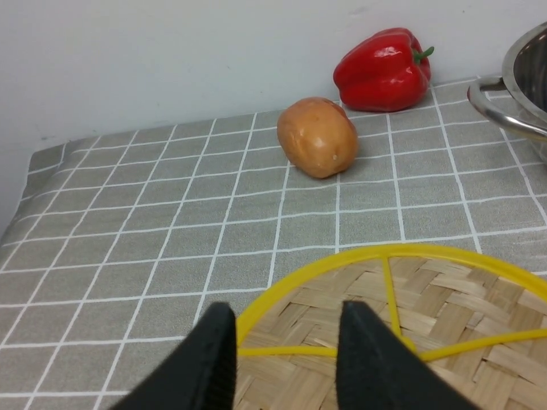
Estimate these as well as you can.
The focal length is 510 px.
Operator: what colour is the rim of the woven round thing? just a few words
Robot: bright yellow
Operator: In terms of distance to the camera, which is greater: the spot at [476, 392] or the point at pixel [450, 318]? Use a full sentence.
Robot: Of the spot at [476, 392] and the point at pixel [450, 318], the more remote from the camera is the point at pixel [450, 318].
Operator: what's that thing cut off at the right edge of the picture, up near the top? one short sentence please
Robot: it's a shiny metal pot or bowl with a loop handle.
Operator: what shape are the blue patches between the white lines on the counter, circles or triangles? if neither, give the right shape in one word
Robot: rectangles
